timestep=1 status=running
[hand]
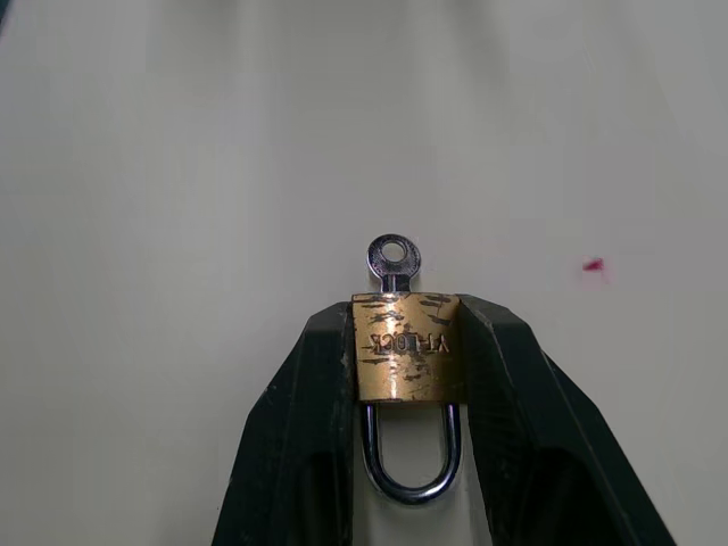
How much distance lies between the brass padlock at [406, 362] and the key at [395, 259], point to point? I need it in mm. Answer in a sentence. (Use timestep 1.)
The key at [395, 259] lies at a distance from the brass padlock at [406, 362] of about 28 millimetres.
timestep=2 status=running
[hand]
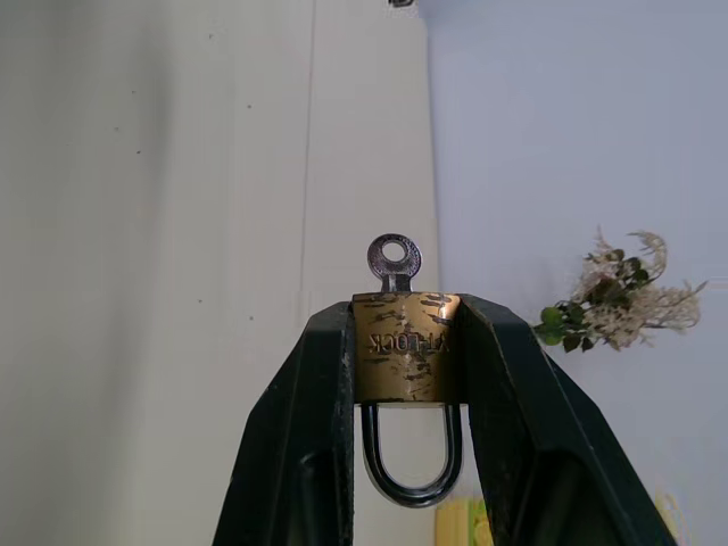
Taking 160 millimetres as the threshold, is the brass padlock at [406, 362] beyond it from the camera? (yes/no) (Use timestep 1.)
No.
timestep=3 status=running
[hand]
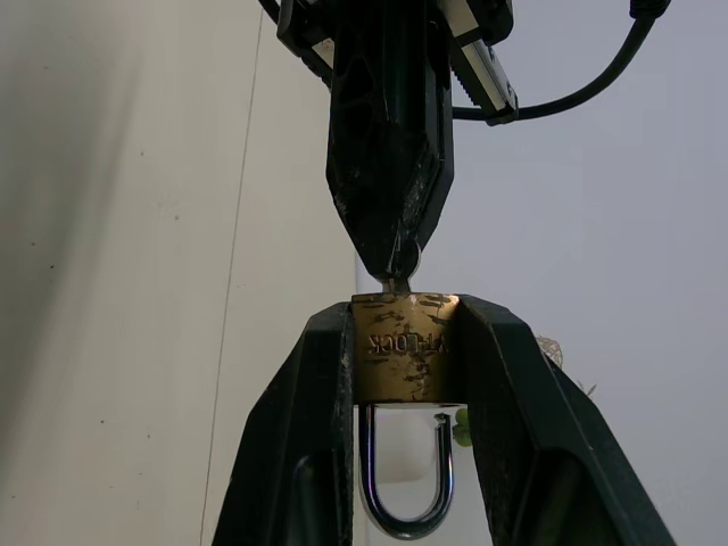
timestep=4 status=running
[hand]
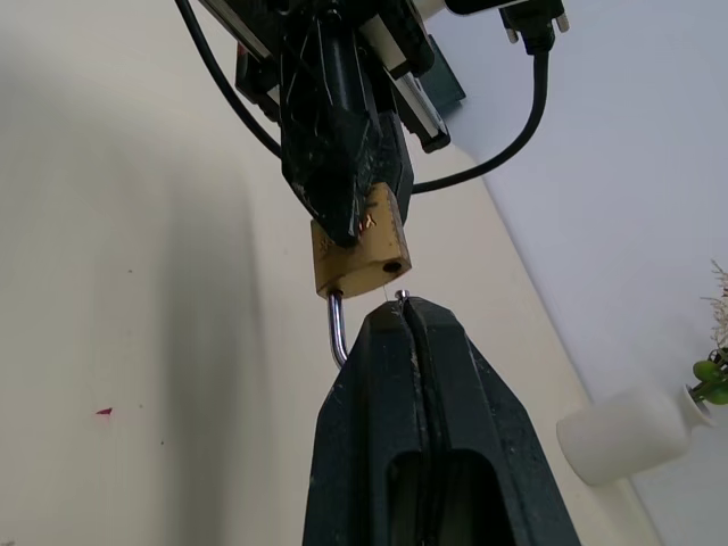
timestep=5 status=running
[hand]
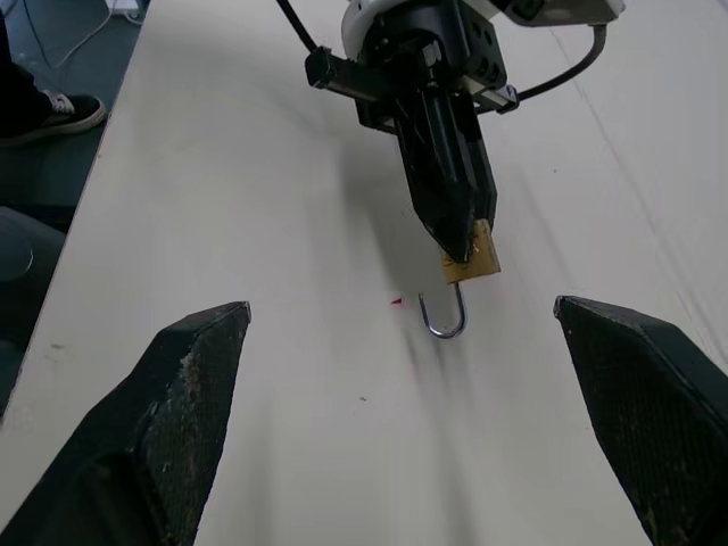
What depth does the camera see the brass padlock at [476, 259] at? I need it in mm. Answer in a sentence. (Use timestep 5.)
Relative to the camera, the brass padlock at [476, 259] sits at a depth of 185 millimetres.
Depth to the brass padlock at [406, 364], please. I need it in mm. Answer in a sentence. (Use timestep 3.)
The brass padlock at [406, 364] appears at a camera distance of 91 millimetres.
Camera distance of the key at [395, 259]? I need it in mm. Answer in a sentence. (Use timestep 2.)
Looking through the camera, the key at [395, 259] is about 110 millimetres away.
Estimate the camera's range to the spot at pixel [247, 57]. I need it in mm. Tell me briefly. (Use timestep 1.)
The depth of the spot at pixel [247, 57] is 138 millimetres.
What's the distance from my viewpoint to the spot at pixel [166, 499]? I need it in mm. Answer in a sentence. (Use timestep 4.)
Measured from the camera, the spot at pixel [166, 499] is 170 millimetres away.
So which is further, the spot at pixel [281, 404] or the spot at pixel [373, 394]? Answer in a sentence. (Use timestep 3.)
Of the spot at pixel [281, 404] and the spot at pixel [373, 394], the one sitting further away is the spot at pixel [373, 394].
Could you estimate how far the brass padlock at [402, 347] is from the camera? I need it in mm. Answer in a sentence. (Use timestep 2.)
The distance between the camera and the brass padlock at [402, 347] comes out to 91 millimetres.
